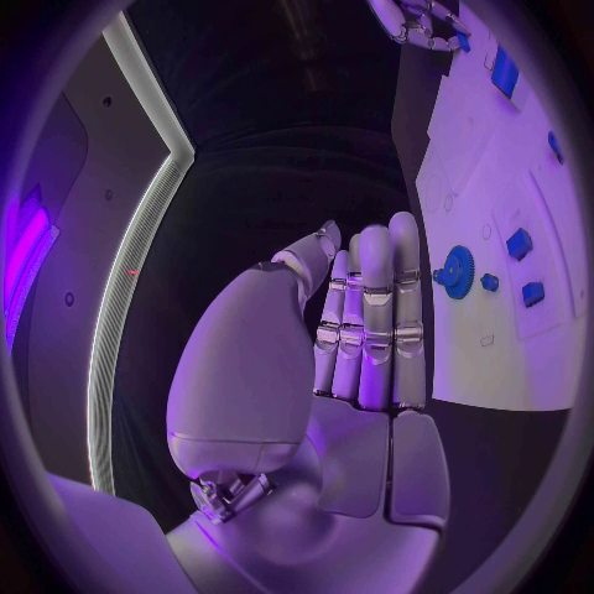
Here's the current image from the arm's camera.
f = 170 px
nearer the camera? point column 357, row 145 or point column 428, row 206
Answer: Point column 428, row 206
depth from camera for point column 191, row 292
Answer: 77.8 cm
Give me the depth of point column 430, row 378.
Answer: 22.9 cm
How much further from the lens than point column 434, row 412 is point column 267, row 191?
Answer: 61.7 cm
